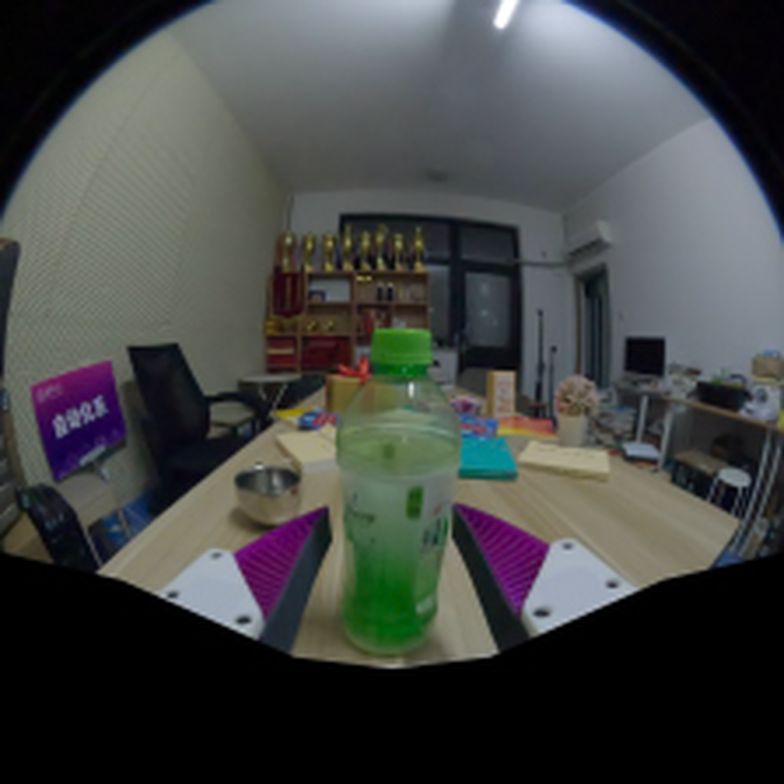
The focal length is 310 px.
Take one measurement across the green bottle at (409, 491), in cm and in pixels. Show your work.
Actual size ≈ 5.0 cm
Edge pixels: (344, 491), (453, 491)
Size in pixels = 453 - 344 = 109 px
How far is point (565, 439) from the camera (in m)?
0.615
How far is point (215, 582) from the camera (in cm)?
7.0
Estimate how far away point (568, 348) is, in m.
3.586
